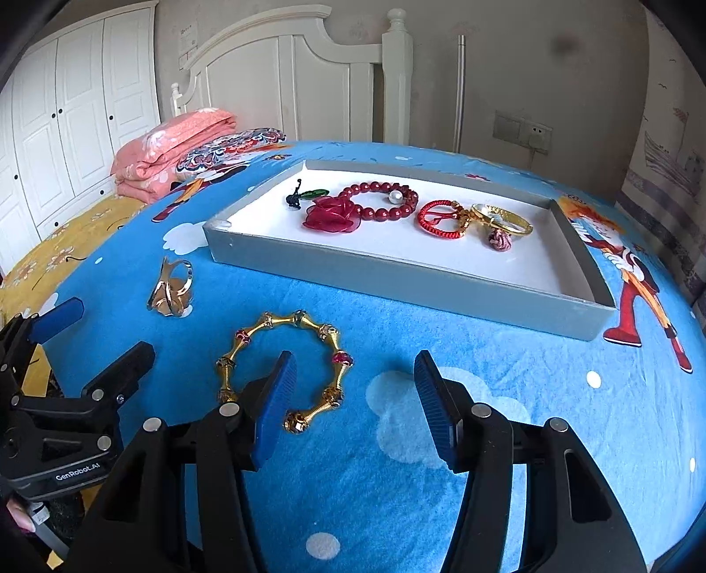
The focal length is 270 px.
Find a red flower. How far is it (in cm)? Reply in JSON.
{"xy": [329, 213], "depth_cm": 21.1}
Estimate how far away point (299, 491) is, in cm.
8.6
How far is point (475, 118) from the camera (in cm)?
62.4
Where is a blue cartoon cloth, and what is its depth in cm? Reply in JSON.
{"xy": [358, 492], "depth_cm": 8.6}
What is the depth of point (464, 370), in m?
0.127
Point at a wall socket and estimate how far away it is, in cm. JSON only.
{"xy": [523, 132], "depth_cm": 57.0}
